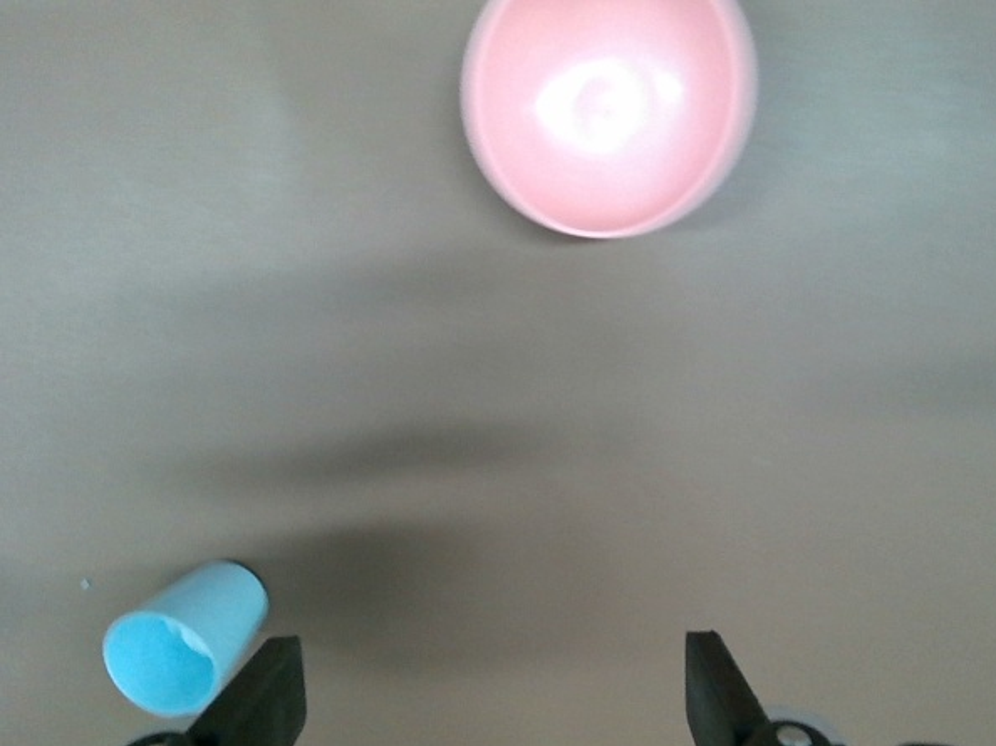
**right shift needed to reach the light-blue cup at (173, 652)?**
no

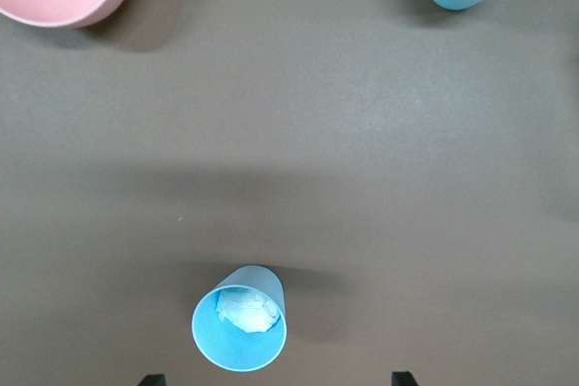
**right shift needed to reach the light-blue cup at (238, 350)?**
no

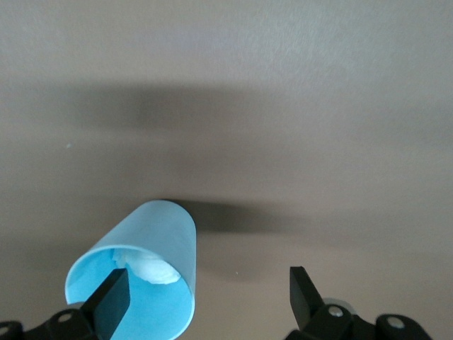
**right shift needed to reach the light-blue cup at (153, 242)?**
no

